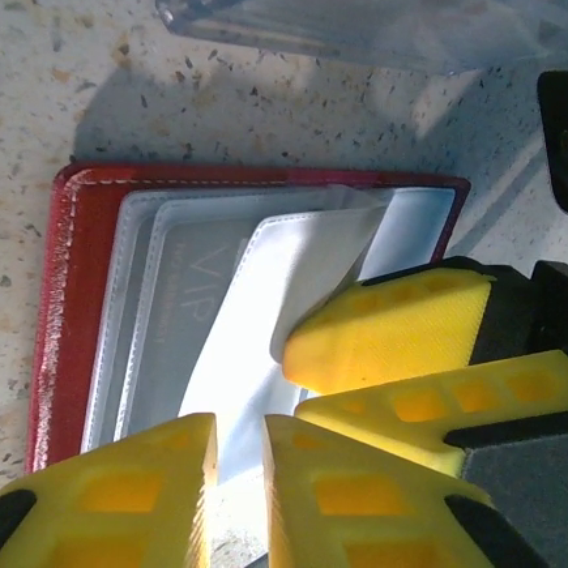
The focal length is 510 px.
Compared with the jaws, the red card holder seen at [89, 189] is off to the left.
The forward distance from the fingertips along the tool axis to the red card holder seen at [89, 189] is 1.8 centimeters.
